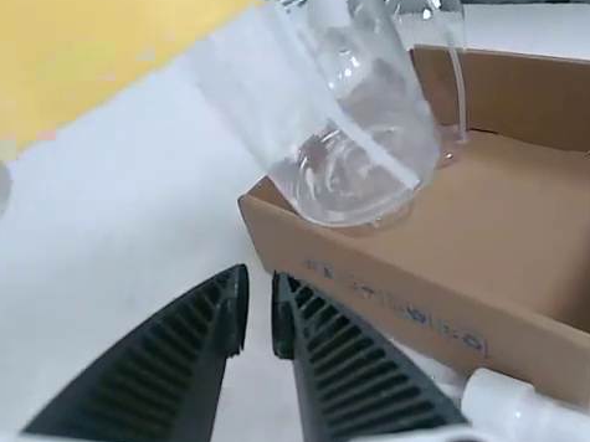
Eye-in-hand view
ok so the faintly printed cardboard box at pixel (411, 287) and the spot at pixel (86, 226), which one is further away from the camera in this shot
The spot at pixel (86, 226).
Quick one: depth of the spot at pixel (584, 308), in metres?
0.256 m.
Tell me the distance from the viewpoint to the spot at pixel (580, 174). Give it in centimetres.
31.3 cm.
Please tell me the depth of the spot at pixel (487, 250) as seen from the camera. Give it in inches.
11.5 in.
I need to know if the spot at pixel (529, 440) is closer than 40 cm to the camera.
Yes.
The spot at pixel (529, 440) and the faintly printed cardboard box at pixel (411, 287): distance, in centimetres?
6.8 cm.
